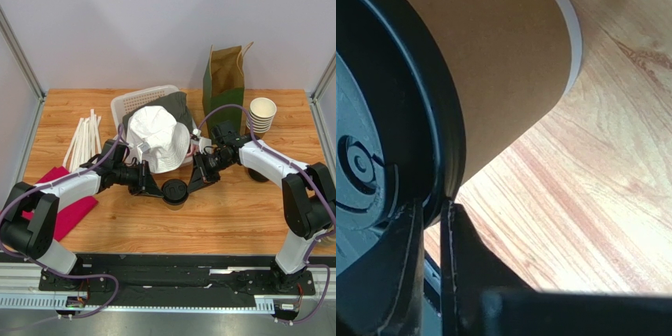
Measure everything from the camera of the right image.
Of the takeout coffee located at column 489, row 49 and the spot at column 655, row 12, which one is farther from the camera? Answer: the spot at column 655, row 12
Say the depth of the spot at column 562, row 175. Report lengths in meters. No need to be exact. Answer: about 0.23 m
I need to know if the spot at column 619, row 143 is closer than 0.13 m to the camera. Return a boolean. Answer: false
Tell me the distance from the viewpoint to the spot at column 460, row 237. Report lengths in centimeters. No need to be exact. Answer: about 11 cm
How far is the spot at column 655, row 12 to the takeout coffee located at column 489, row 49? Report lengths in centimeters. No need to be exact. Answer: about 7 cm
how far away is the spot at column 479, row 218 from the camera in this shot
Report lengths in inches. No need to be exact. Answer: about 11 in
